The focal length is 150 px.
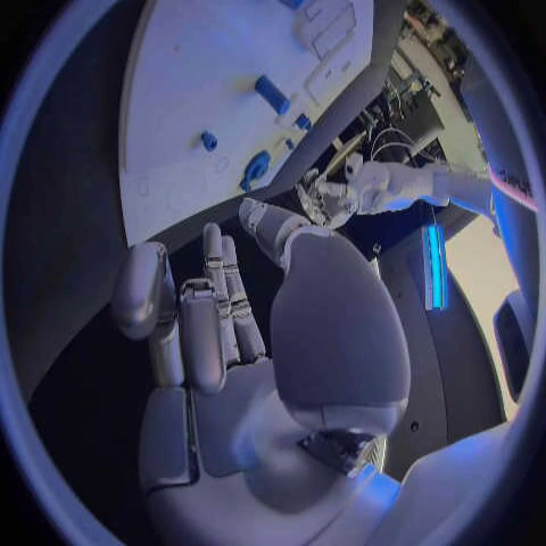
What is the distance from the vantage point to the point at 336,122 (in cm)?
39.5

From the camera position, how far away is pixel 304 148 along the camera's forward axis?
16.69 inches

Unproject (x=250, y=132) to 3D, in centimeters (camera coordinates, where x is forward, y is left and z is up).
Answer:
(18.7, 2.7, 16.2)

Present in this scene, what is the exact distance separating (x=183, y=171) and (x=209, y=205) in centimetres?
11.7

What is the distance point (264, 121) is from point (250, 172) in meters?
0.09

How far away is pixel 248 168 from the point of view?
260 millimetres

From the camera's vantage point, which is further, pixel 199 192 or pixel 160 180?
pixel 199 192

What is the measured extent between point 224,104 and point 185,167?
7.2 centimetres

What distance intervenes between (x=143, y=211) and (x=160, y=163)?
0.178 ft

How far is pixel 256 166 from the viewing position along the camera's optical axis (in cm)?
26.8

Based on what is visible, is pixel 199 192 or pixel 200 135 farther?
pixel 199 192

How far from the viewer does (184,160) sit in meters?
0.14

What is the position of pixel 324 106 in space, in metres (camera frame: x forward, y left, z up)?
(0.255, -0.124, 0.299)

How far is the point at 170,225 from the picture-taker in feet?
0.67

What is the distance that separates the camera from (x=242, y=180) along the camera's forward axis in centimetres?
29.1

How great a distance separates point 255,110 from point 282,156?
8.42 inches

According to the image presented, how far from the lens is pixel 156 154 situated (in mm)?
102

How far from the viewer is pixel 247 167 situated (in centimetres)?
26.0

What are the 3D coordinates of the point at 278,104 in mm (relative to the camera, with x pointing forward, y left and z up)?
(111, -8, 126)

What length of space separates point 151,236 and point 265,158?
226 mm
